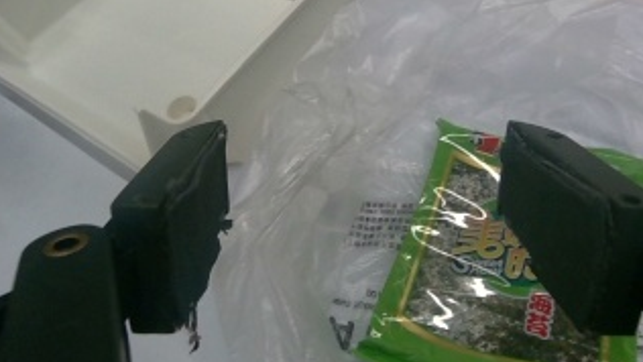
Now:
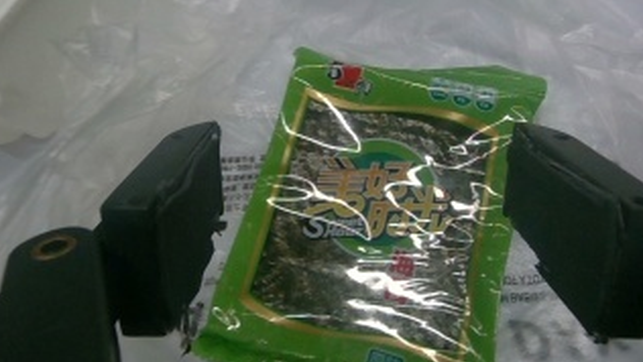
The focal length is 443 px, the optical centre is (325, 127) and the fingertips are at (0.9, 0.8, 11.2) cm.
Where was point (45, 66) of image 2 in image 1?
[254, 111]
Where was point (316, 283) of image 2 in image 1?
[462, 311]
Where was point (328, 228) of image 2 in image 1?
[473, 267]
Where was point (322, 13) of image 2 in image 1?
[454, 93]
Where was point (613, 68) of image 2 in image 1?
out of view
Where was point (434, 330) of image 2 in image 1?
out of view
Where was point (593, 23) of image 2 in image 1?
out of view
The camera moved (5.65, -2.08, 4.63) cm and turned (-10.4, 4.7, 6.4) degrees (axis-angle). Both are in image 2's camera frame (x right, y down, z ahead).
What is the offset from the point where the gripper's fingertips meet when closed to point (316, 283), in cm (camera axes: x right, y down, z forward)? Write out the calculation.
Match in image 1: (462, 311)
Lens distortion: small
With the camera's turn undone = (462, 311) rotated by (10.4, -4.7, -6.4) degrees = (431, 207)
Disparity in x = 431 − 316 = 115 px
Pixels from centre = 431 − 325 = 106 px
Depth = (focal length × move right − pixels from centre × move ahead) ÷ disparity = (443 × 5.65 − 106 × 4.63) ÷ 115 = (2502.95 − 490.78) ÷ 115 = 2012.17 ÷ 115 = 17.5 cm
Right of the camera = (x − centre x) × depth ÷ focal length = (316 − 325) × 17.5 ÷ 443 = -0.4 cm
Down from the camera = (y − centre y) × depth ÷ focal length = (283 − 127) × 17.5 ÷ 443 = 6.2 cm
From the fingertips = (right, down, depth) − fingertips = (-0.4, 6.2, 17.5) − (0.9, 0.8, 11.2) = (-1.3, 5.4, 6.3) cm
Would closing now pinch that exact spot? no
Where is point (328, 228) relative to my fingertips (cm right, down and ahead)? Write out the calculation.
Match in image 1: (473, 267)
Lens distortion: small
With the camera's turn undone = (473, 267) rotated by (10.4, -4.7, -6.4) degrees = (438, 166)
Disparity in x = 438 − 328 = 110 px
Pixels from centre = 438 − 325 = 113 px
Depth = (focal length × move right − pixels from centre × move ahead) ÷ disparity = (443 × 5.65 − 113 × 4.63) ÷ 110 = (2502.95 − 523.19) ÷ 110 = 1979.76 ÷ 110 = 18.0 cm
Right of the camera = (x − centre x) × depth ÷ focal length = (328 − 325) × 18.0 ÷ 443 = 0.1 cm
Down from the camera = (y − centre y) × depth ÷ focal length = (228 − 127) × 18.0 ÷ 443 = 4.1 cm
From the fingertips = (right, down, depth) − fingertips = (0.1, 4.1, 18.0) − (0.9, 0.8, 11.2) = (-0.8, 3.3, 6.8) cm
Would closing now pinch that exact spot? no
